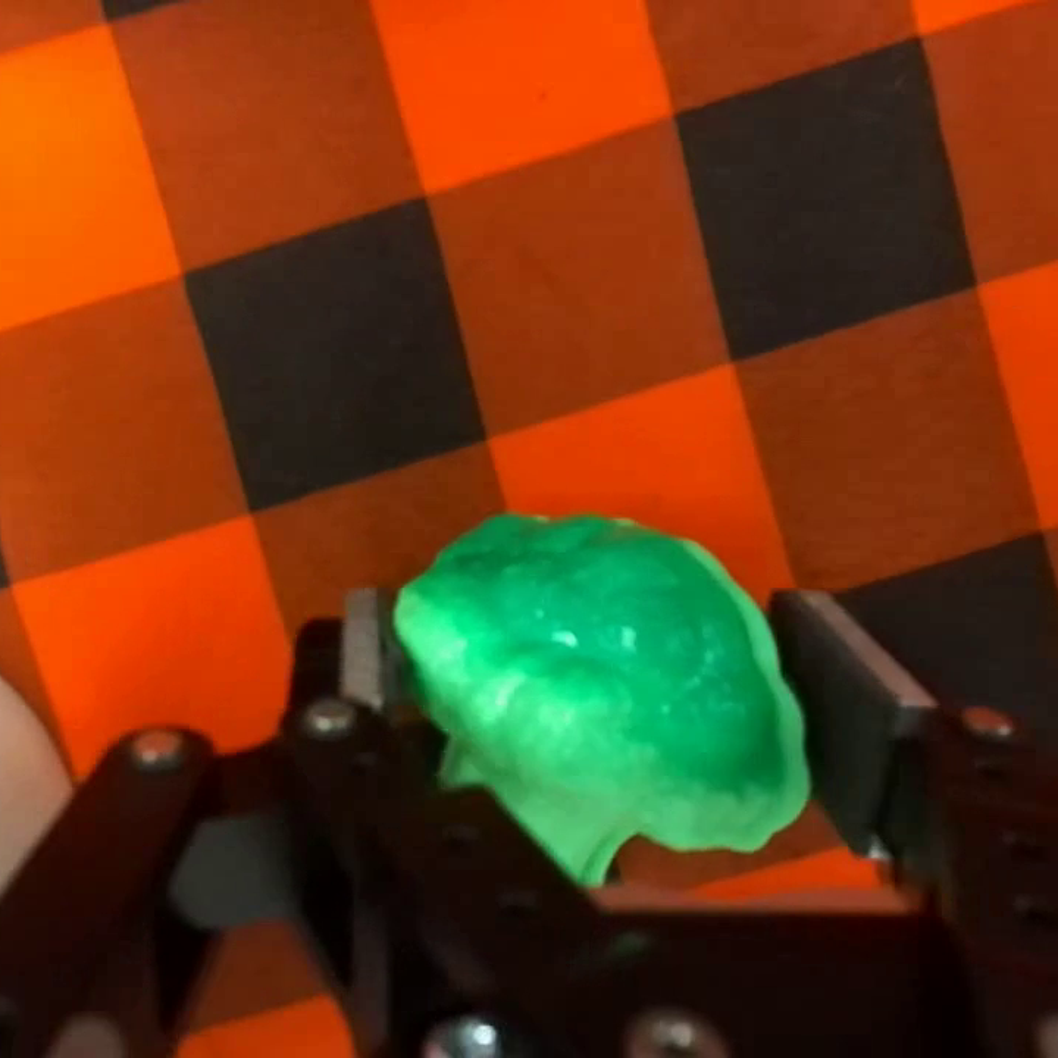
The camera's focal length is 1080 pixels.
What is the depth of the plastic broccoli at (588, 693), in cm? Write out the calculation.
Real size ≈ 4.3 cm
Edge pixels: (449, 736), (770, 639)
Apparent size = √((770 − 449)² + (736 − 639)²) = 335 px
Depth = focal length × real size / apparent size = 1080 × 4.3 / 335 = 13.9 cm
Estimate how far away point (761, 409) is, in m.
0.17
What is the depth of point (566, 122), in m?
0.17
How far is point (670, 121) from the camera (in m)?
0.17
